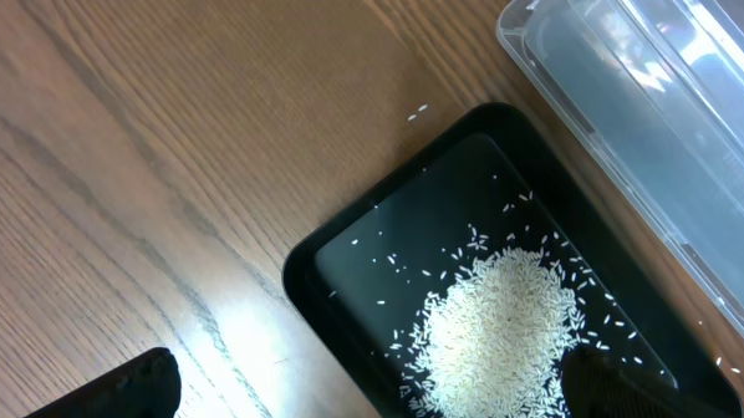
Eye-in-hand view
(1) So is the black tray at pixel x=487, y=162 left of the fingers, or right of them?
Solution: right
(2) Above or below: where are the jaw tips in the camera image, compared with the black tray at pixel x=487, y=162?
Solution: below
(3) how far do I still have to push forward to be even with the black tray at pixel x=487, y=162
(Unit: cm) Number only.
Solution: 20.8
